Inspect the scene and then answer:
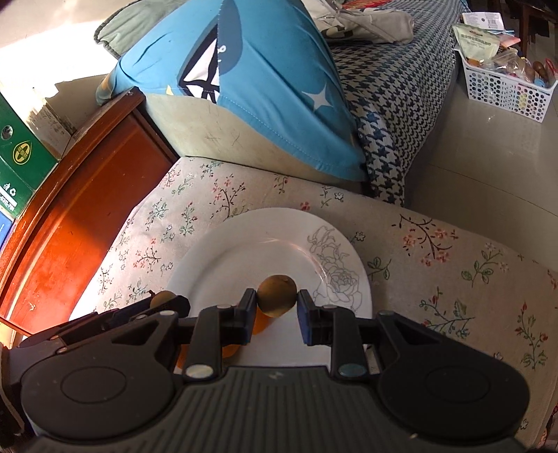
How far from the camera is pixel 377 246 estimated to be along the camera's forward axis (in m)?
0.202

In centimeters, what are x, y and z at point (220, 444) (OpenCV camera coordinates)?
(-1.0, 3.8, 3.5)

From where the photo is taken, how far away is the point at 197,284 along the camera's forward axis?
0.832ft

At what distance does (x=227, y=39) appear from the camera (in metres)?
0.161

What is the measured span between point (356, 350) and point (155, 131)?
45.9 centimetres

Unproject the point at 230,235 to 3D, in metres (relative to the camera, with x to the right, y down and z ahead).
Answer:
(-0.046, 0.001, 0.263)

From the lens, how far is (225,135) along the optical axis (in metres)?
0.295

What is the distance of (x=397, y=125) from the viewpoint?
0.341 metres

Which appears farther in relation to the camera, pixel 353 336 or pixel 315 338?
pixel 315 338

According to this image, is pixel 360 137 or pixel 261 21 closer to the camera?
pixel 261 21

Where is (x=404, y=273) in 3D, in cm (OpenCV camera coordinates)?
(10.0, 3.1, 18.2)

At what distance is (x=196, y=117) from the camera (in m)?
0.295

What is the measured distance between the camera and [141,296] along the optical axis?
0.959ft

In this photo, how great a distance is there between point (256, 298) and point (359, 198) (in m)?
0.145

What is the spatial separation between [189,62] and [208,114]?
0.075m

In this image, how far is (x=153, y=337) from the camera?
2.80 inches

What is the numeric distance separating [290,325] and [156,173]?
363 millimetres

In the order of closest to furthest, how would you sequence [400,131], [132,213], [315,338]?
1. [315,338]
2. [400,131]
3. [132,213]

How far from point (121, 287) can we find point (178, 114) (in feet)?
0.839

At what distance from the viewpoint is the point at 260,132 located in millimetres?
230

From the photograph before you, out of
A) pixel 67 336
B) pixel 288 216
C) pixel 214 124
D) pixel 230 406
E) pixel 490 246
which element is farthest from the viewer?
pixel 214 124

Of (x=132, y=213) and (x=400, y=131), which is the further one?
(x=132, y=213)

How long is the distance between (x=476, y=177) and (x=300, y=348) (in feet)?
2.235
